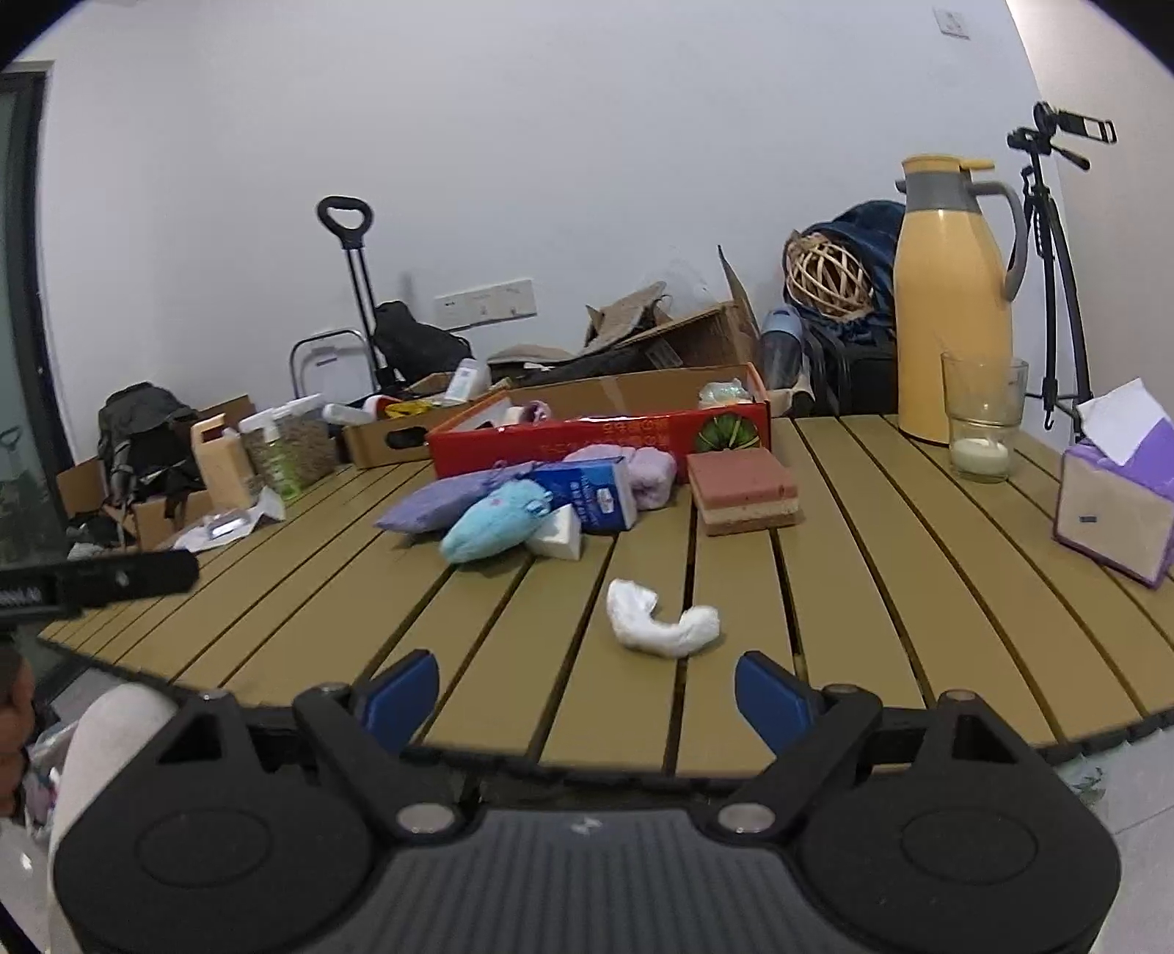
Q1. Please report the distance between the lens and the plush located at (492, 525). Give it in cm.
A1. 37.3 cm.

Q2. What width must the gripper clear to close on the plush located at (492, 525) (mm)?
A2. 42 mm.

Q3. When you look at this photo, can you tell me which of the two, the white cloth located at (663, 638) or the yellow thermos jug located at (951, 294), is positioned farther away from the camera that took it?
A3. The yellow thermos jug.

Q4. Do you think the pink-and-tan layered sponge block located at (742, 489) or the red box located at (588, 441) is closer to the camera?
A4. The pink-and-tan layered sponge block.

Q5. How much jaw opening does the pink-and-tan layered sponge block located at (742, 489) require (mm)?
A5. 75 mm.

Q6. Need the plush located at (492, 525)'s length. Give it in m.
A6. 0.089 m.

